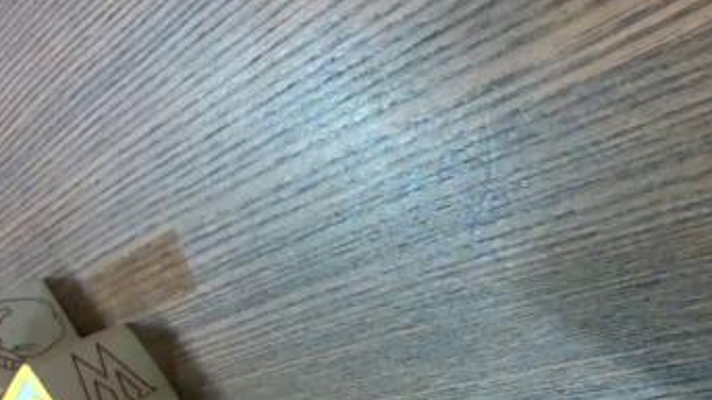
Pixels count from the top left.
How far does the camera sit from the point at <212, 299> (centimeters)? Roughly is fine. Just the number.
19
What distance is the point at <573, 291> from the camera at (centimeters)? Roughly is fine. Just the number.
12
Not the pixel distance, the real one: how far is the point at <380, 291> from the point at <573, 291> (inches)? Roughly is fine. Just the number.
2
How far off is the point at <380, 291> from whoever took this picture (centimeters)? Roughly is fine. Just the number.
15
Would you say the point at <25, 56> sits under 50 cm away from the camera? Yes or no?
yes
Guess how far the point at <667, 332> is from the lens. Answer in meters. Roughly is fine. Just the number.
0.11
